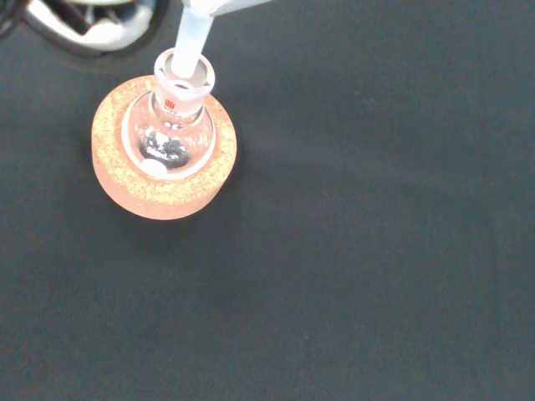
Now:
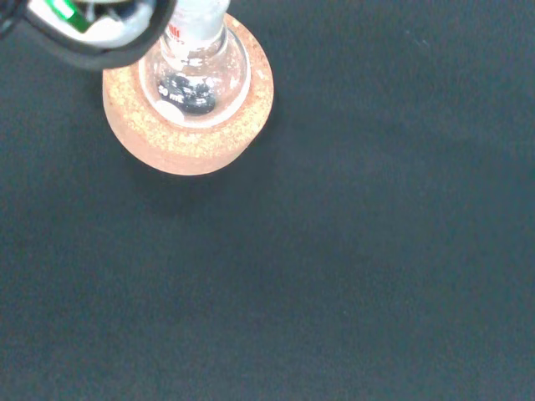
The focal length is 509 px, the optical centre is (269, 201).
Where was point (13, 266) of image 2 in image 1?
[14, 302]
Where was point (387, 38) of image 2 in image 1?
[339, 98]
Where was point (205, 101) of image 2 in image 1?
[177, 157]
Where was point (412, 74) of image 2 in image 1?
[362, 128]
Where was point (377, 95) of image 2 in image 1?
[331, 147]
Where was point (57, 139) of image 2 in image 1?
[52, 193]
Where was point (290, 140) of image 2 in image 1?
[255, 187]
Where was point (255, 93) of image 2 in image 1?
[220, 149]
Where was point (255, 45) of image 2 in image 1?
[220, 110]
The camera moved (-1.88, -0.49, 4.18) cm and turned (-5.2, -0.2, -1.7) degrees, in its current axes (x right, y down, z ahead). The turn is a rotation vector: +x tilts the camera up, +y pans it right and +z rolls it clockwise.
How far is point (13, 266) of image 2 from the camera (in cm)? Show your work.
In image 1: (14, 302)
Lens distortion: small
Corrected for the turn = (14, 302) rotated by (5.2, 0.2, 1.7) degrees = (17, 247)
Disparity in y = 247 - 266 = -19 px
Pixels from centre = 247 - 201 = 46 px
Depth = (focal length * move down - pixels from centre * move ahead) / disparity = (509 * (-0.49) - 46 * 4.18) / (-19) = (-249.41 - 192.28) / (-19) = -441.69 / (-19) = 23.2 cm
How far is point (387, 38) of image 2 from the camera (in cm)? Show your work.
In image 1: (339, 98)
Lens distortion: small
Corrected for the turn = (339, 98) rotated by (5.2, 0.2, 1.7) degrees = (346, 51)
Disparity in x = 346 - 387 = -41 px
Pixels from centre = 346 - 269 = 77 px
Depth = (focal length * move right - pixels from centre * move ahead) / disparity = (509 * (-1.88) - 77 * 4.18) / (-41) = (-956.92 - 321.86) / (-41) = -1278.78 / (-41) = 31.2 cm
